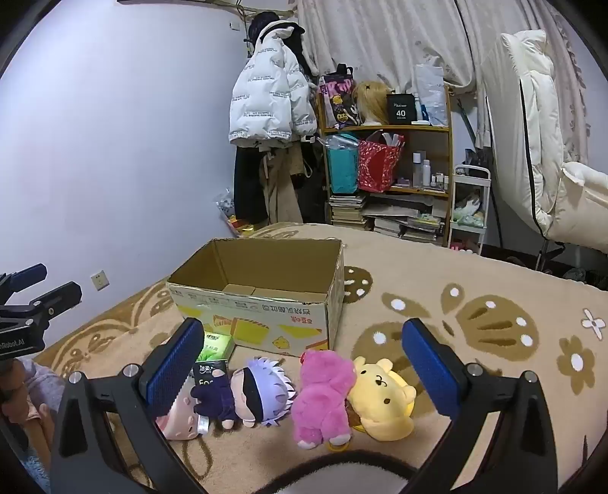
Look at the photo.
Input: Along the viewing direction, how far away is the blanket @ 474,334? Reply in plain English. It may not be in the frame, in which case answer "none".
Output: In this image, the depth of the blanket @ 474,334 is roughly 26.9 cm.
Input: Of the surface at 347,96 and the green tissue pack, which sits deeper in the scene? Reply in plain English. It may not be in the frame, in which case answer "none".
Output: When the surface at 347,96 and the green tissue pack are compared by camera distance, the farther is the surface at 347,96.
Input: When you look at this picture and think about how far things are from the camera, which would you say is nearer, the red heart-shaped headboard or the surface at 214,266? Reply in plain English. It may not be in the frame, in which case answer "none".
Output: none
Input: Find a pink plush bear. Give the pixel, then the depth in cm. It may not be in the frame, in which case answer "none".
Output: 323,395, 20.1 cm
